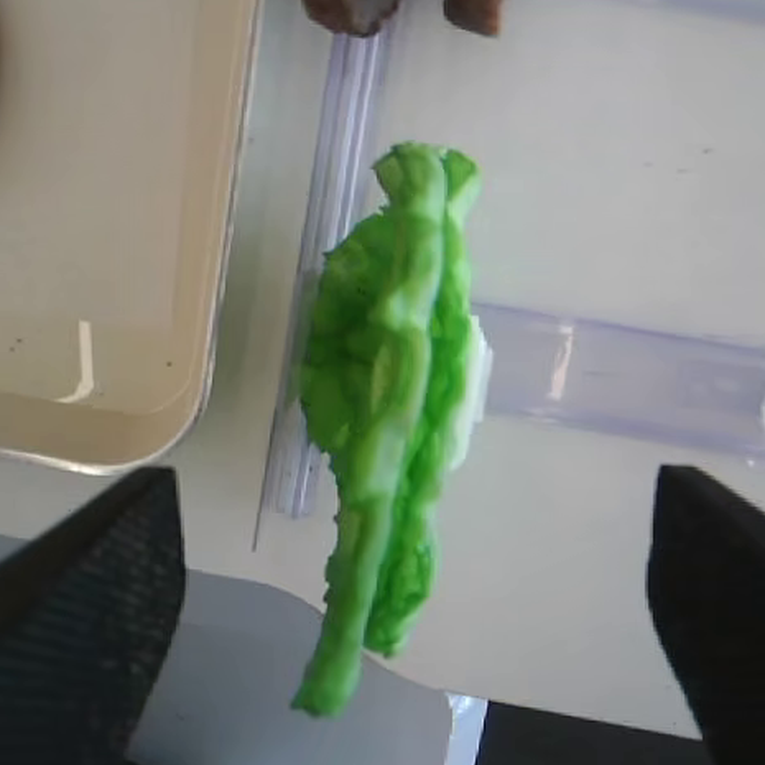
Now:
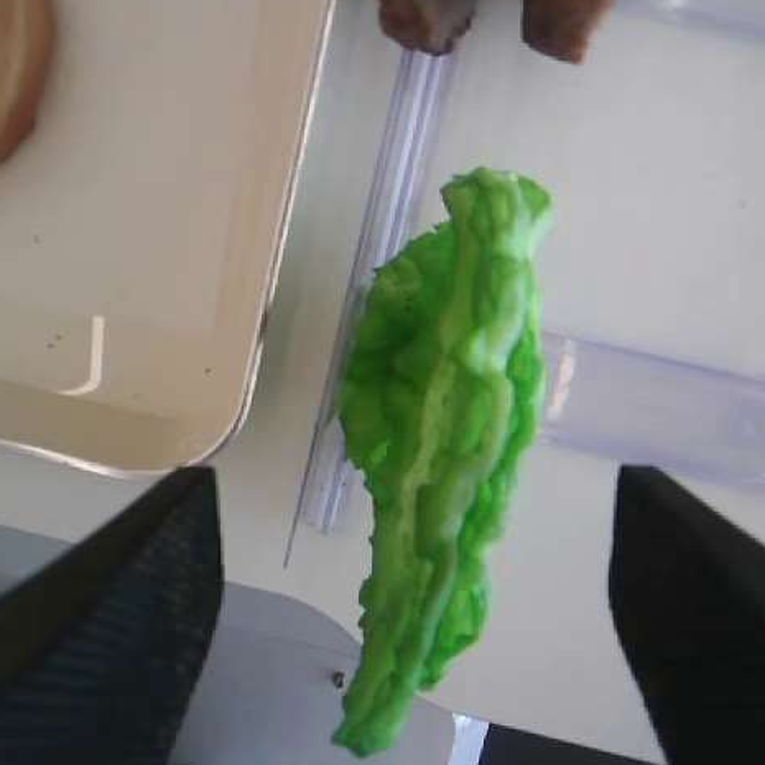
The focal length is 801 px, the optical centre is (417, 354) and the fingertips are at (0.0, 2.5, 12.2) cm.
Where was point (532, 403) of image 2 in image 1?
[460, 361]
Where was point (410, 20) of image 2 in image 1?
[330, 2]
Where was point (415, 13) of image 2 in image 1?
out of view
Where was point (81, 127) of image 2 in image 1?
[28, 131]
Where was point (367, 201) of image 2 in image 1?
[309, 187]
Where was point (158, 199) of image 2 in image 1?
[108, 198]
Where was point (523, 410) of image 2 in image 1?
[452, 367]
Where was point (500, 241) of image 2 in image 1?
[414, 203]
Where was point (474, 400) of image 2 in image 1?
[401, 360]
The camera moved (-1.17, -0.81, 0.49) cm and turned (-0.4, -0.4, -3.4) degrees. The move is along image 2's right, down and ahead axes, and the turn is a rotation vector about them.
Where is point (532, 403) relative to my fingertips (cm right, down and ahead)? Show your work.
In image 1: (460, 361)
Lens distortion: small
Without the rotation = (460, 361) rotated by (0.4, 0.4, 3.4) degrees = (465, 358)
Disparity in x = 465 − 532 = -67 px
Pixels from centre = 465 − 417 = 48 px
Depth = (focal length × move right − pixels from centre × move ahead) ÷ disparity = (801 × (-1.17) − 48 × 0.49) ÷ (-67) = (-937.17 − 23.52) ÷ (-67) = -960.69 ÷ (-67) = 14.3 cm
Right of the camera = (x − centre x) × depth ÷ focal length = (532 − 417) × 14.3 ÷ 801 = 2.1 cm
Down from the camera = (y − centre y) × depth ÷ focal length = (403 − 354) × 14.3 ÷ 801 = 0.9 cm
Offset = (right, down, depth) − fingertips = (2.1, 0.9, 14.3) − (0.0, 2.5, 12.2) = (2.1, -1.6, 2.1) cm
Between the fingers? no
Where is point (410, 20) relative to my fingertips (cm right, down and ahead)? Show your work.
In image 1: (330, 2)
Lens distortion: small
Without the rotation = (330, 2) rotated by (0.4, 0.4, 3.4) degrees = (357, -9)
Disparity in x = 357 − 410 = -53 px
Pixels from centre = 357 − 417 = -60 px
Depth = (focal length × move right − pixels from centre × move ahead) ÷ disparity = (801 × (-1.17) − (-60) × 0.49) ÷ (-53) = (-937.17 − (-29.4)) ÷ (-53) = -907.77 ÷ (-53) = 17.1 cm
Right of the camera = (x − centre x) × depth ÷ focal length = (410 − 417) × 17.1 ÷ 801 = -0.1 cm
Down from the camera = (y − centre y) × depth ÷ focal length = (20 − 354) × 17.1 ÷ 801 = -7.1 cm
Offset = (right, down, depth) − fingertips = (-0.1, -7.1, 17.1) − (0.0, 2.5, 12.2) = (-0.1, -9.6, 4.9) cm
Between the fingers? no
